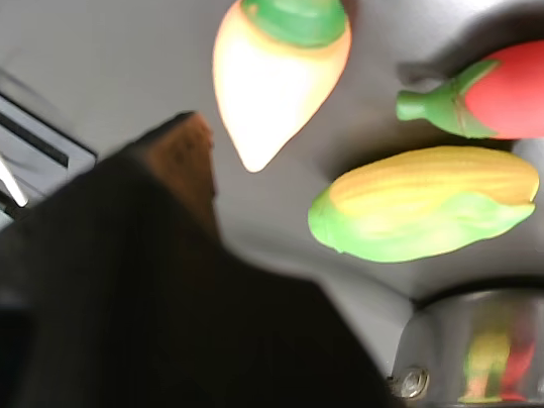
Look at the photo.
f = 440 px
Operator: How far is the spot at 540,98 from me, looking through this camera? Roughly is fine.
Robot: Approximately 5 in
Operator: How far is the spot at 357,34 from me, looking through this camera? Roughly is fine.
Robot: Approximately 7 in
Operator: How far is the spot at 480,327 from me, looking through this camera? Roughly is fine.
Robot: Approximately 10 in
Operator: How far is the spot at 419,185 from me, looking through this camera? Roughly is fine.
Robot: Approximately 7 in
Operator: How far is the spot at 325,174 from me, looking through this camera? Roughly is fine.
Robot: Approximately 10 in
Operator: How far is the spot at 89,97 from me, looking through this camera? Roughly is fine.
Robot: Approximately 10 in
